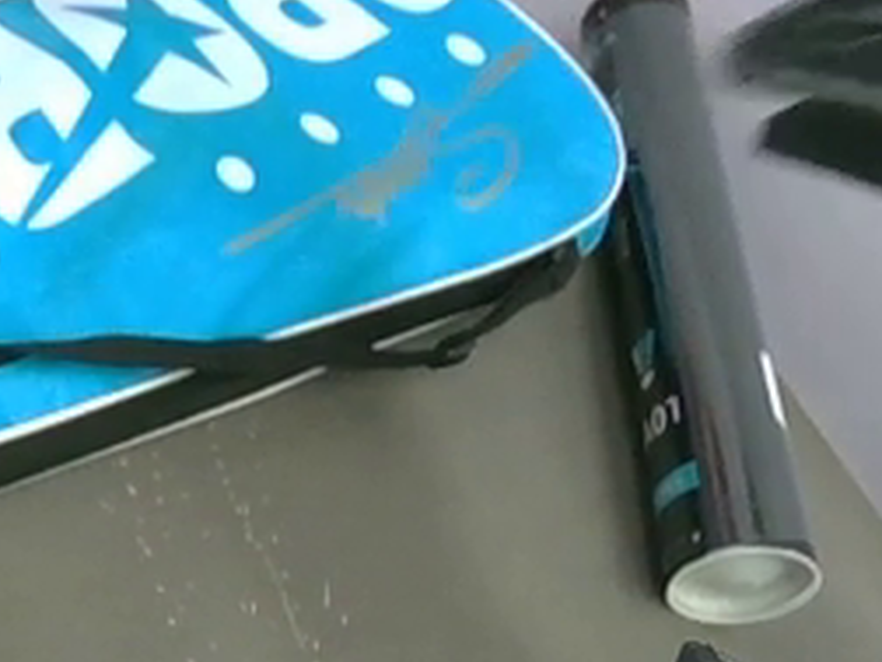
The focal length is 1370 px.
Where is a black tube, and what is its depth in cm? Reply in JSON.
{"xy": [726, 516], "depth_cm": 60.4}
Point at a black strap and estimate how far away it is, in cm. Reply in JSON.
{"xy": [236, 359], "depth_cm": 51.7}
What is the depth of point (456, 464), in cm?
59.6
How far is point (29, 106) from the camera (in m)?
0.51
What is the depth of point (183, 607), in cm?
48.2
